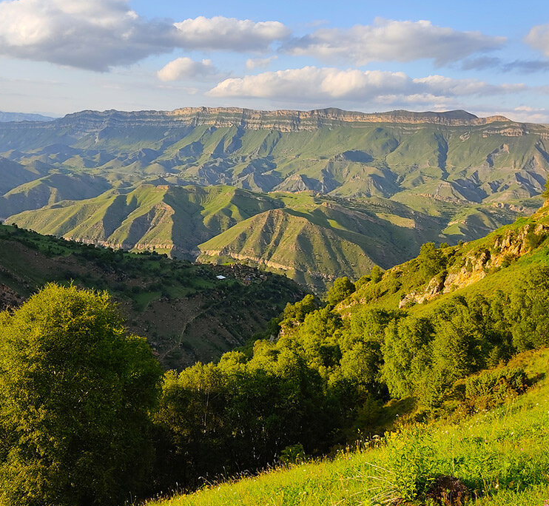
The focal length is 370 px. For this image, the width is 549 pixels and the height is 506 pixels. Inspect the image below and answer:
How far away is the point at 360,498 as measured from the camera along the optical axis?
7.58 metres

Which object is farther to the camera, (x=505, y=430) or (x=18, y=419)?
(x=18, y=419)

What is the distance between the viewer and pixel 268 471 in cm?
1336

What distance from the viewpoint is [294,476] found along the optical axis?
1065 centimetres

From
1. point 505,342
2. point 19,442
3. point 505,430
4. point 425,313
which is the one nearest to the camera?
point 505,430

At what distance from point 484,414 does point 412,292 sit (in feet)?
217

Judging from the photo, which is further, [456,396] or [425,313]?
[425,313]

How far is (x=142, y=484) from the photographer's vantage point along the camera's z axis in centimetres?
2207

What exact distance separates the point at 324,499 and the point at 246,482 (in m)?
4.61

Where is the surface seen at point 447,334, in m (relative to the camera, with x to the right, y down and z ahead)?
(15.33, 7.22, 32.48)

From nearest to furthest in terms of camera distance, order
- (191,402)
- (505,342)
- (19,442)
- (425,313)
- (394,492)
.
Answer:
(394,492)
(19,442)
(191,402)
(505,342)
(425,313)

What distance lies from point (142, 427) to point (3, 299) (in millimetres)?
71460

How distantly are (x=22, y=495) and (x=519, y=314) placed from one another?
130 ft

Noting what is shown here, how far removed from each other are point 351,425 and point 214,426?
43.9 feet

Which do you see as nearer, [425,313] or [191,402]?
[191,402]

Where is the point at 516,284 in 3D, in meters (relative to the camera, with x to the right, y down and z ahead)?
(24.74, 3.25, 37.41)

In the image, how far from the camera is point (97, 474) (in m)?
19.0

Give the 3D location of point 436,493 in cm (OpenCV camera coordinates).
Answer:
(312, 463, 697)

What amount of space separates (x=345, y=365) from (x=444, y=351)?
1217cm

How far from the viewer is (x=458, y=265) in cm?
7160

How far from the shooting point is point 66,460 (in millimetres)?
19040

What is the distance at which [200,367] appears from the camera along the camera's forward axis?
32061mm

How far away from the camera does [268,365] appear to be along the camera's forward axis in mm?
36166
